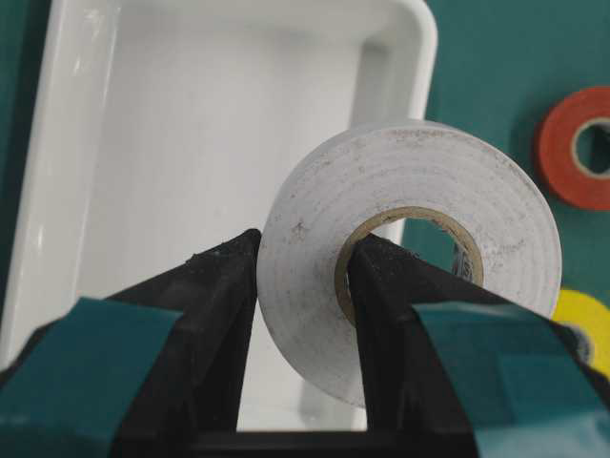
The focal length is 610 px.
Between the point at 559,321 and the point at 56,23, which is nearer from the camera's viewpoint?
the point at 559,321

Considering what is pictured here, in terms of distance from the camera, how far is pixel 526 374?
0.088 meters

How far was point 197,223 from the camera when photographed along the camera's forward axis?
398mm

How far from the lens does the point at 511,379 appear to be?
8.8 cm

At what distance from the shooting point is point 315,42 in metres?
0.391

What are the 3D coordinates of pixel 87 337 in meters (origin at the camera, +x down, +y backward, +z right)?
(0.018, -0.094, -0.033)

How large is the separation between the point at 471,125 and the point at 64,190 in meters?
0.262

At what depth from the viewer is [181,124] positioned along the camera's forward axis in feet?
1.303

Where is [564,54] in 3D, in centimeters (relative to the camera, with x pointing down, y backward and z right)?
(-10.7, -38.4, 17.0)

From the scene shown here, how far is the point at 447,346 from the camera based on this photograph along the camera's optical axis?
0.096 meters

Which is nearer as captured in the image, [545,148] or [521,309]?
[521,309]

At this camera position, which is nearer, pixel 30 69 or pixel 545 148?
pixel 545 148

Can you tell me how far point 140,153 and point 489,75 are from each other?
231mm

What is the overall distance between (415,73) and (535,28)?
9.5 centimetres

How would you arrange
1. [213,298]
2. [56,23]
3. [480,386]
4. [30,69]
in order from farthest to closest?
1. [30,69]
2. [56,23]
3. [213,298]
4. [480,386]

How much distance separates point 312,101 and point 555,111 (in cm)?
15.0

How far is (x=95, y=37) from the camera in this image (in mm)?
383

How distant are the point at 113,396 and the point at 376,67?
33.5 centimetres

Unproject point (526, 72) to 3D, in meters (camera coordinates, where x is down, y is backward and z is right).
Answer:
(-0.096, -0.385, 0.146)

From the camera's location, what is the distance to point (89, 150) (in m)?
0.395

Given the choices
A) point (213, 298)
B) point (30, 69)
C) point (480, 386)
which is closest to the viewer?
point (480, 386)

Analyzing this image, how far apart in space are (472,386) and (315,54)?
332 mm

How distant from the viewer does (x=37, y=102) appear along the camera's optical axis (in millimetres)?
361
